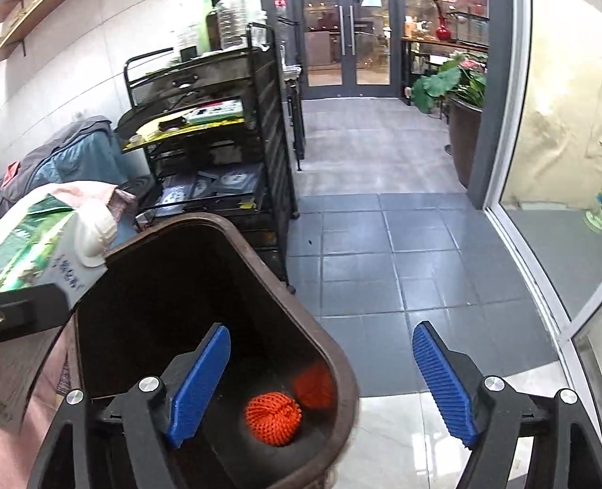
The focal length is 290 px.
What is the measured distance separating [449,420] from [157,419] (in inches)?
3.43

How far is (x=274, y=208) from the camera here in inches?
32.29

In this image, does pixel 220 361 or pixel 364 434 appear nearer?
pixel 220 361

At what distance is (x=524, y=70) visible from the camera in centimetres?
73.0

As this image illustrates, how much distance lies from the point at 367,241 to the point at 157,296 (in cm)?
101.0

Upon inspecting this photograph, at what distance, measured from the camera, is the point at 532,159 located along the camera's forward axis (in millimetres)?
993

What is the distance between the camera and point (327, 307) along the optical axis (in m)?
0.980

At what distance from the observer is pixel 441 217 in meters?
1.285

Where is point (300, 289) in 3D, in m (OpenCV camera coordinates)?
(-0.002, 0.166, 1.056)

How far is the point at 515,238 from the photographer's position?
40.63 inches

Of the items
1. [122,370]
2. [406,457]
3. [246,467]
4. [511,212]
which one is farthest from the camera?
[511,212]

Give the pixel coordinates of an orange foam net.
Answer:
(273,418)

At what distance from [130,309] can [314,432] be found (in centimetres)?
32.8

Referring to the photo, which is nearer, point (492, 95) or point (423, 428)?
point (423, 428)

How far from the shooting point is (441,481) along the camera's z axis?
46.2 centimetres

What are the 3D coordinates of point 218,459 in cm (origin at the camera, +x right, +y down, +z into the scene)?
(-14.1, 34.4, 35.2)

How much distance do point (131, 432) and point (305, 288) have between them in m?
1.009

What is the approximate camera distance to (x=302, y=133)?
225.7 centimetres
